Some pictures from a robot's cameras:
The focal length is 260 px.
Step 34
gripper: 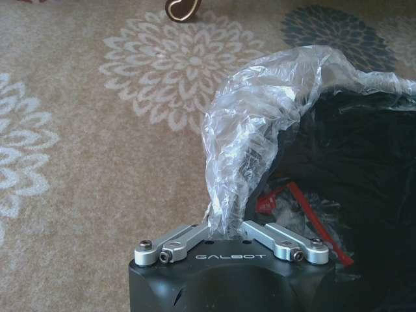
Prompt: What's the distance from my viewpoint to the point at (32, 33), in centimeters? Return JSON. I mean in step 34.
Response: {"answer_cm": 60.2}

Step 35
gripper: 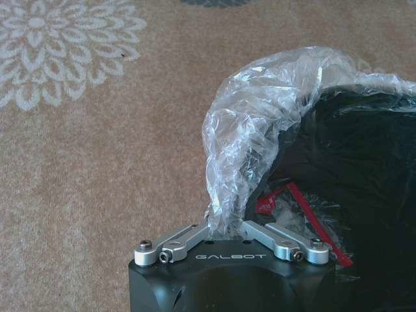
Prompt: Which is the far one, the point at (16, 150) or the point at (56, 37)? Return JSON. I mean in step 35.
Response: {"answer": "point at (56, 37)"}

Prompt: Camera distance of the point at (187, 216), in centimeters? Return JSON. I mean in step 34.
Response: {"answer_cm": 46.3}

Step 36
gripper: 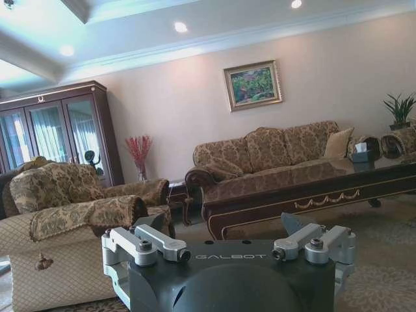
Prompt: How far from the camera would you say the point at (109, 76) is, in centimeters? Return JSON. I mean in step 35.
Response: {"answer_cm": 52.6}

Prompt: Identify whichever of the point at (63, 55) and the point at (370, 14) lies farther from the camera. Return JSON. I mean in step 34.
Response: {"answer": "point at (370, 14)"}

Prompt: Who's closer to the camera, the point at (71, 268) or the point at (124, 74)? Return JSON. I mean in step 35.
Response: {"answer": "point at (71, 268)"}

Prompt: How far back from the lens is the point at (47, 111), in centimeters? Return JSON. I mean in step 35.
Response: {"answer_cm": 47.3}

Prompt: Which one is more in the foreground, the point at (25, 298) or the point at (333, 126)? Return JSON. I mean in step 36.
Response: {"answer": "point at (25, 298)"}

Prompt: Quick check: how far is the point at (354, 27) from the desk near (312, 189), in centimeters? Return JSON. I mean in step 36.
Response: {"answer_cm": 331.4}

